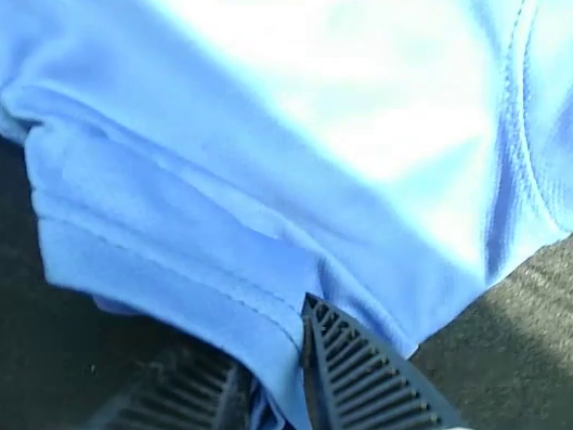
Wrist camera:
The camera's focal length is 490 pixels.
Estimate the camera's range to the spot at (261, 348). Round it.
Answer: 4 inches
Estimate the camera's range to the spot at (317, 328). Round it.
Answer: 4 inches
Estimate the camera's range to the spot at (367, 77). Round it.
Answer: 6 inches
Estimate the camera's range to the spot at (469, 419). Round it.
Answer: 7 inches
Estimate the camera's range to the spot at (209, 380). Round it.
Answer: 4 inches
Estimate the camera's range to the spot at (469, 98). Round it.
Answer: 6 inches
